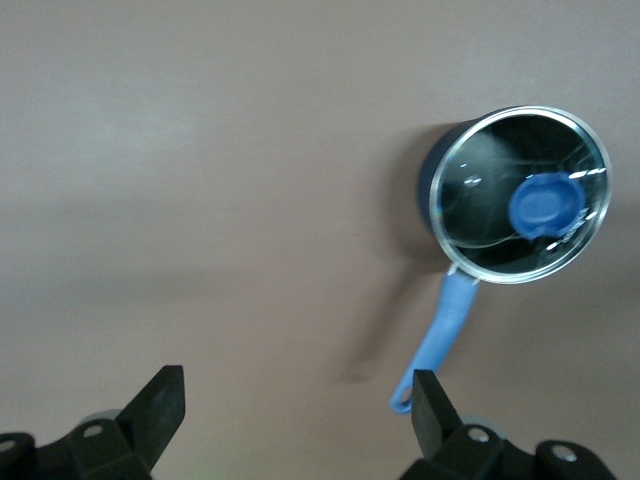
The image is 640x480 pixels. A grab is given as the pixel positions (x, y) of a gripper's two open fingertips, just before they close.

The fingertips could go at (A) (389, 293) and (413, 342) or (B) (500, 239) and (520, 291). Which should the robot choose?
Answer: B

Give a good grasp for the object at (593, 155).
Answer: [[527, 217], [569, 266]]

